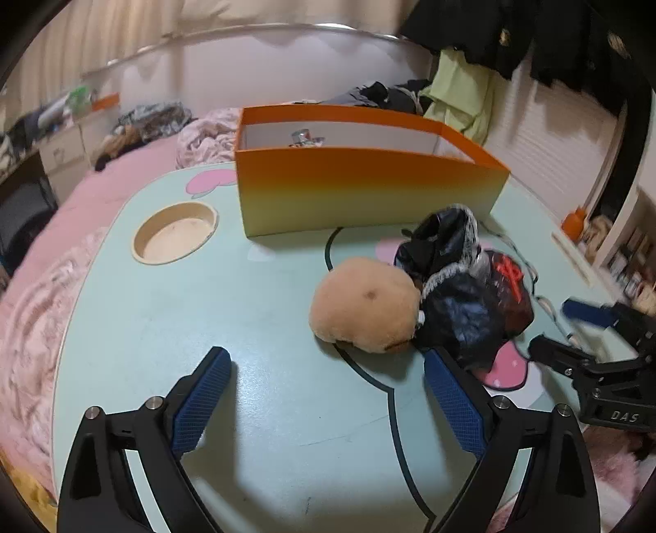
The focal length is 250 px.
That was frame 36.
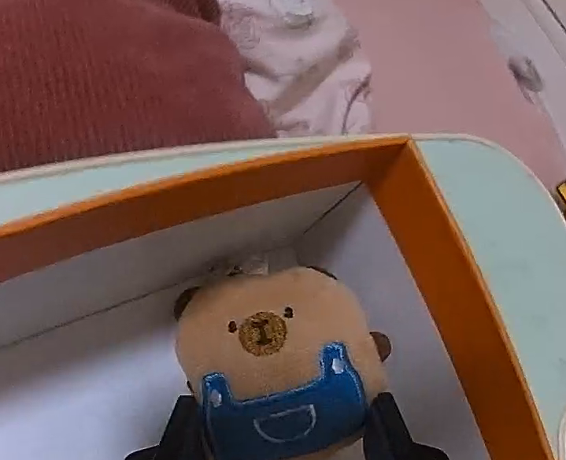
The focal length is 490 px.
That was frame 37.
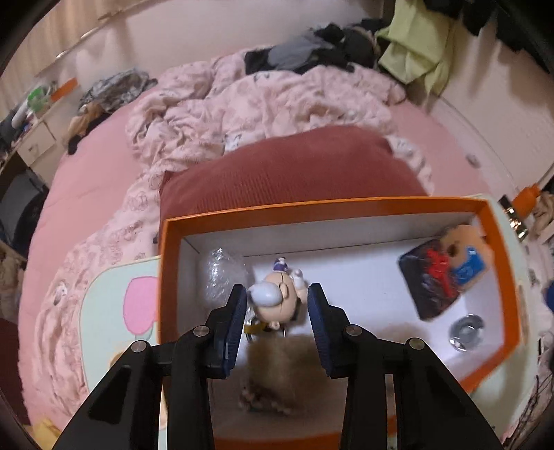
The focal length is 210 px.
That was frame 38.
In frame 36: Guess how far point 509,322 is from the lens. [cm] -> 12.4 centimetres
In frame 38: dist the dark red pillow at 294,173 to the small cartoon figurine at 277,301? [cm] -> 12.8 centimetres
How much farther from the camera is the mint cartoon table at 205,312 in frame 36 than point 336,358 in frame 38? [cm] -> 6.8 centimetres
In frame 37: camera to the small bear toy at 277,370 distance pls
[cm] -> 11.0 centimetres
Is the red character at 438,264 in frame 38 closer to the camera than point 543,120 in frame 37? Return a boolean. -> true
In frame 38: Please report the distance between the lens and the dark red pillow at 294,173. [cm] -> 20.0 centimetres
